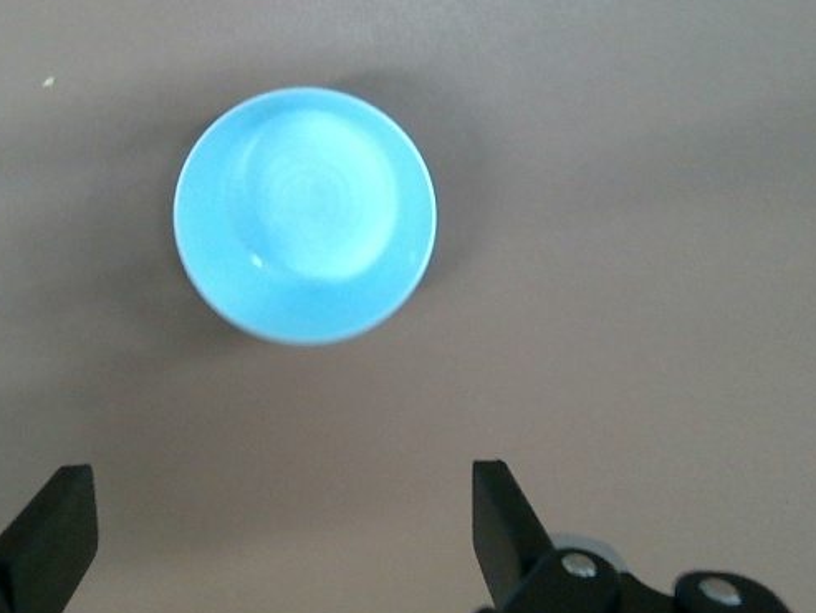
[request] Do the fingers need to come up or go down in the wrist cam's view to aim at the blue bowl located at (305, 214)? Answer in a sentence.
[reply] The answer is up.
[request] Please tell me the depth of the blue bowl located at (305, 214) as seen from the camera. Round it. Answer in a sentence.
[reply] It's about 34 centimeters away.
